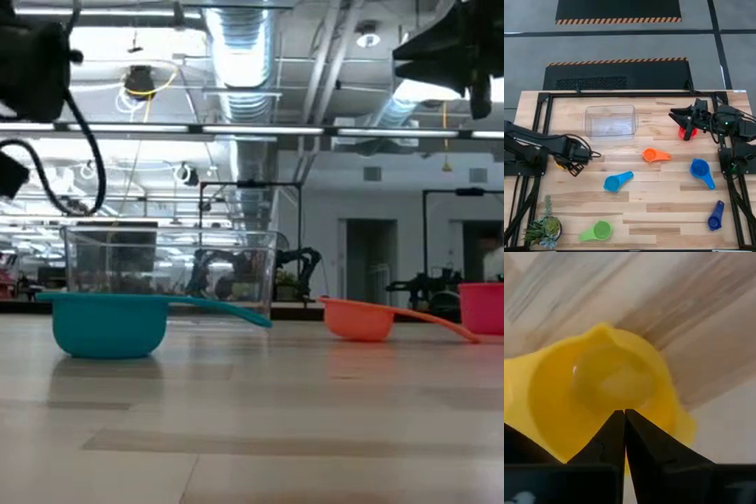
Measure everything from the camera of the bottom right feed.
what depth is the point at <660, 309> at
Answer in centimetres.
~13.0 centimetres.
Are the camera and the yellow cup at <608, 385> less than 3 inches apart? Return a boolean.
False
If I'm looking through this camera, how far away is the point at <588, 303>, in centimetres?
~13.3 centimetres.
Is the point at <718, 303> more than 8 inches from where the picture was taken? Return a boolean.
False
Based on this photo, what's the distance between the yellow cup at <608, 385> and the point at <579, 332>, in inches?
~1.5 inches.
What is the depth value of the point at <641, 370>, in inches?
~5.4 inches.
